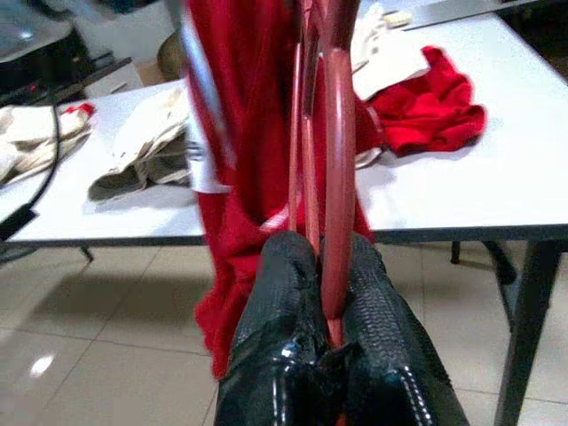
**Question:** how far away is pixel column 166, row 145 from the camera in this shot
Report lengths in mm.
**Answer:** 470 millimeters

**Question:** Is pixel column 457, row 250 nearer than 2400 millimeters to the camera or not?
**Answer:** yes

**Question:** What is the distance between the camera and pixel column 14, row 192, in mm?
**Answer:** 606 millimeters

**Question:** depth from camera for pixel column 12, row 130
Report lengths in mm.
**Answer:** 762 millimeters

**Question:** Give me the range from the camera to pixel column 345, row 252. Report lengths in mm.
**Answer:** 61 millimeters

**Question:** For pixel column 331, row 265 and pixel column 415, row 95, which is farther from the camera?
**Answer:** pixel column 415, row 95

